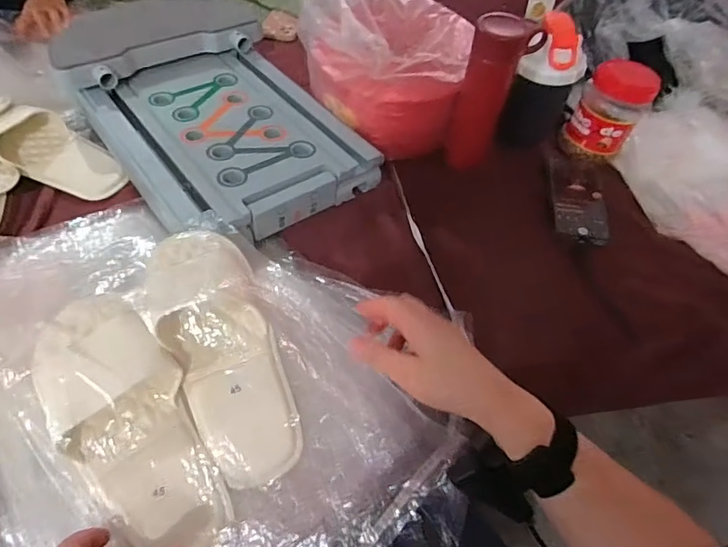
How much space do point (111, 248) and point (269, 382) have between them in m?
0.278

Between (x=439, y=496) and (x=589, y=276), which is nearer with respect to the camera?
(x=439, y=496)

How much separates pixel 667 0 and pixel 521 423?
97.3 cm

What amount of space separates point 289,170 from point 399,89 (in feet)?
0.646

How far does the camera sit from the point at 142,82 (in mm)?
770

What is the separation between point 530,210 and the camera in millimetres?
754

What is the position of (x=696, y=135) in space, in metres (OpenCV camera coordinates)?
(0.562, -0.235, 0.862)

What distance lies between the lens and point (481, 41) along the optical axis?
2.061 feet

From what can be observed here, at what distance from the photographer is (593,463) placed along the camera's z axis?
387 mm

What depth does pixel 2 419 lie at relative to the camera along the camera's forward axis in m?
0.448

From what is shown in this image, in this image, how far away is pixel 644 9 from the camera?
3.170 feet

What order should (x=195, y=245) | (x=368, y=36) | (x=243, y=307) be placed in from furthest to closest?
(x=368, y=36) → (x=195, y=245) → (x=243, y=307)

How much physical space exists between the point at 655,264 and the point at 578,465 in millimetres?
417

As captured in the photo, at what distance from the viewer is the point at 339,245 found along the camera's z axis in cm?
66.7

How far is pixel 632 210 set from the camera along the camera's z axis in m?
0.762

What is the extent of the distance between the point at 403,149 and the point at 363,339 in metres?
0.470

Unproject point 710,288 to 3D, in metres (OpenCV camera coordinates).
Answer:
(0.449, 0.018, 0.673)

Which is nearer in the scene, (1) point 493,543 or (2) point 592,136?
(1) point 493,543

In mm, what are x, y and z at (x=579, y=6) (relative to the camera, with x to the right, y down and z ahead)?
(431, -538, 996)

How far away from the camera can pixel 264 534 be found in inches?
15.01

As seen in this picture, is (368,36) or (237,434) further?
(368,36)

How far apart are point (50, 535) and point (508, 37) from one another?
2.302 ft

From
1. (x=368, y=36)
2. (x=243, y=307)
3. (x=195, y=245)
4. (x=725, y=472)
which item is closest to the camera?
(x=243, y=307)
